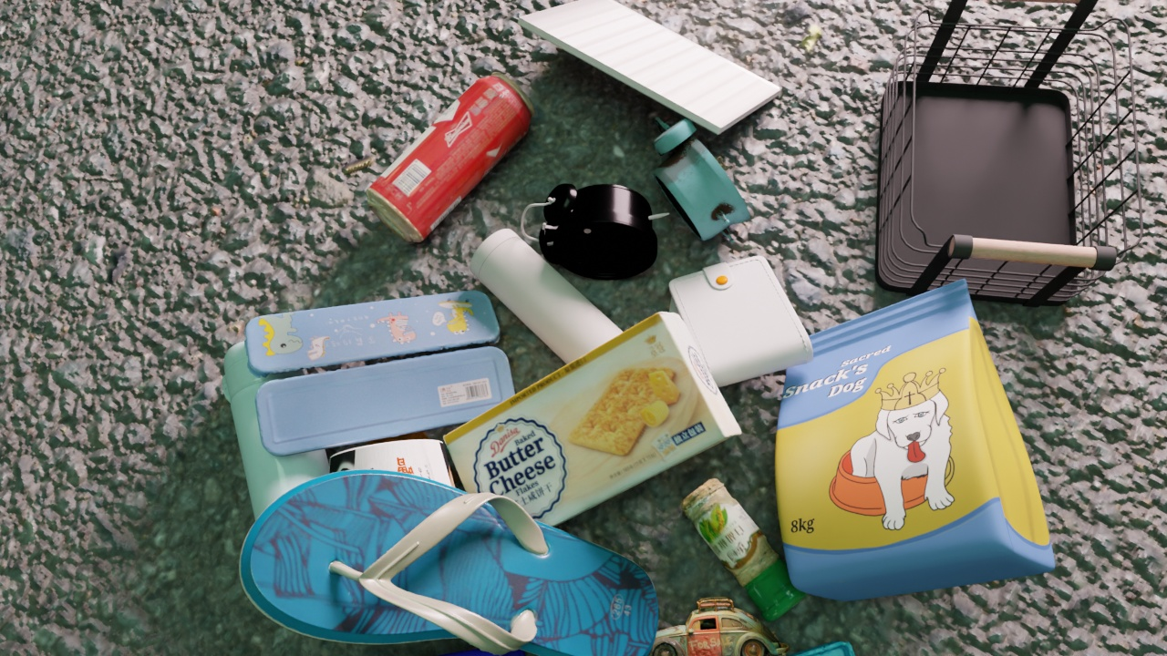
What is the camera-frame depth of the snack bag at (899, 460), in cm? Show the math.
Edge pixels: (864, 314), (933, 589)
Actual span across the line of sight ≈ 20.5 cm
Span in the image = √((933 − 864)² + (589 − 314)²) = 284 px
Focal length ≈ 840 px
Distance from the camera = focal length × actual span ÷ span in the image = 840 × 20.5 ÷ 284 = 60.6 cm
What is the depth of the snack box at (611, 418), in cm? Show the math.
Edge pixels: (465, 489), (707, 363)
Actual span across the line of sight ≈ 20.9 cm
Span in the image = √((707 − 465)² + (489 − 363)²) = 273 px
Distance from the camera = focal length × actual span ÷ span in the image = 840 × 20.9 ÷ 273 = 64.3 cm
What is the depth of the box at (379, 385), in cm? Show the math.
Edge pixels: (256, 400), (508, 359)
Actual span across the line of sight ≈ 21.1 cm
Span in the image = √((508 − 256)² + (400 − 359)²) = 255 px
Distance from the camera = focal length × actual span ÷ span in the image = 840 × 21.1 ÷ 255 = 69.5 cm
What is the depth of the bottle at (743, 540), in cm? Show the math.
Edge pixels: (697, 488), (789, 610)
Actual span across the line of sight ≈ 11.8 cm
Span in the image = √((789 − 697)² + (610 − 488)²) = 153 px
Distance from the camera = focal length × actual span ÷ span in the image = 840 × 11.8 ÷ 153 = 64.8 cm
